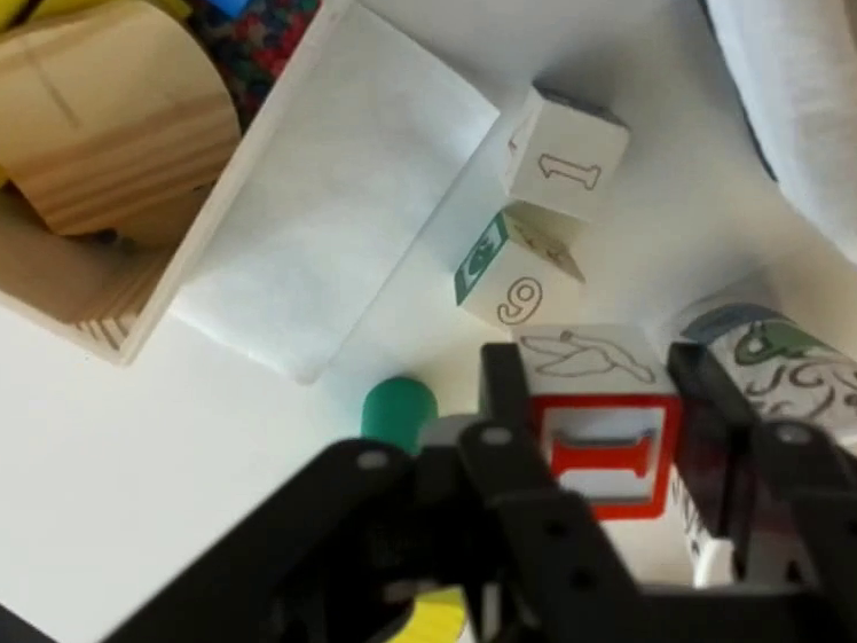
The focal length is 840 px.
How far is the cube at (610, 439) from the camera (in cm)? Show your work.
True size ≈ 3.9 cm
Edge pixels: (588, 325), (627, 520)
Size in pixels = √((627 - 588)² + (520 - 325)²) = 199 px
Distance = focal length · true size / size in pixels = 840 · 3.9 / 199 = 16.5 cm
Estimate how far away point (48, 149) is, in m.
0.245
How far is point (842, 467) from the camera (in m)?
0.120
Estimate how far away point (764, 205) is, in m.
0.288
